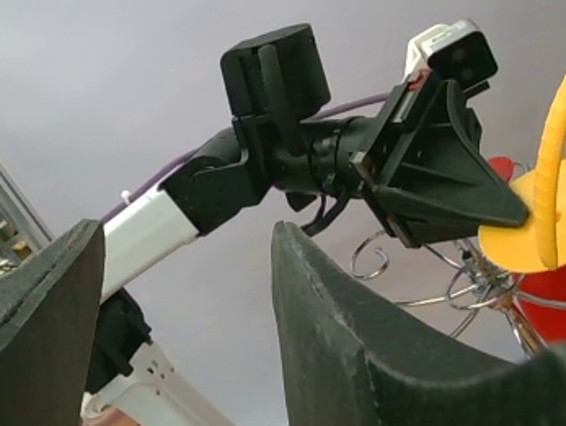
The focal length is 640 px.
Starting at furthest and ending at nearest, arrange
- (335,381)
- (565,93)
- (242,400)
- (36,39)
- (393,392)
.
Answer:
(242,400) > (36,39) > (565,93) > (335,381) > (393,392)

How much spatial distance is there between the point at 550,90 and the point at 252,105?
47.6 centimetres

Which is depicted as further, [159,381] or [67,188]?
[67,188]

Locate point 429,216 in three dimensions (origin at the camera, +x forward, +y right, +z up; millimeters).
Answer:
(384, 85, -1)

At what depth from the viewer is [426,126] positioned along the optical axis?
413 mm

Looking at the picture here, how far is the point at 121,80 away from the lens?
0.864 m

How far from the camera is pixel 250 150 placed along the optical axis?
47.9 cm

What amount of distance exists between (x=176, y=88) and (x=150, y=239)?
0.378 m

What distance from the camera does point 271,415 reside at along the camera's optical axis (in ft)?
3.367

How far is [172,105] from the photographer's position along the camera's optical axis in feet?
2.843

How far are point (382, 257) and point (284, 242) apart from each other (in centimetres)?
78.9

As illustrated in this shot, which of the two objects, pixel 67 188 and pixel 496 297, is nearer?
pixel 496 297

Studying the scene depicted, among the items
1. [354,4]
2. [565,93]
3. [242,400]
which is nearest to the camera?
[565,93]

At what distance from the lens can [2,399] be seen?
0.258ft

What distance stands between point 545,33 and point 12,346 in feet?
2.623

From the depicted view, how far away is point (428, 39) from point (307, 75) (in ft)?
0.297

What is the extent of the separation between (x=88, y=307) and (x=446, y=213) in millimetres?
275

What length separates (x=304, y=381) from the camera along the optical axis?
10.5 cm

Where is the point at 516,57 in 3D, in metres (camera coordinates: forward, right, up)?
(0.780, 0.279, 0.188)

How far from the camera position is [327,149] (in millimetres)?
451

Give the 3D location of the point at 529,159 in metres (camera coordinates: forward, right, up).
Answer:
(0.825, 0.306, 0.069)

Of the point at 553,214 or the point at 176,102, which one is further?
the point at 176,102

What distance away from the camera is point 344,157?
1.436 ft
